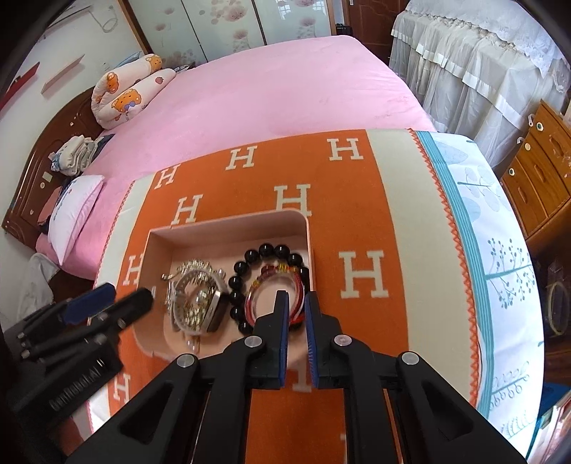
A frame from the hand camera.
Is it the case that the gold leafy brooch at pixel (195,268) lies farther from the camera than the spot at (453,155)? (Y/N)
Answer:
N
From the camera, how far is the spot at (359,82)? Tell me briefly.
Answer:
Somewhere near 60.7 cm.
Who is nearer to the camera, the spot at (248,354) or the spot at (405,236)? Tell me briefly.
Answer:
The spot at (248,354), by the look of it.
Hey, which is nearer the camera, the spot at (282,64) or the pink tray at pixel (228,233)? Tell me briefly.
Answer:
The pink tray at pixel (228,233) is in front.
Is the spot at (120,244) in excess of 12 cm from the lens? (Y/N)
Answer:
Y
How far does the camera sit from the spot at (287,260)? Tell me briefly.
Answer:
It's roughly 20.6 cm from the lens.
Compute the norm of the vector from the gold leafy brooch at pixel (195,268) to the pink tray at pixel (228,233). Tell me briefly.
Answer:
Approximately 5.2 cm.
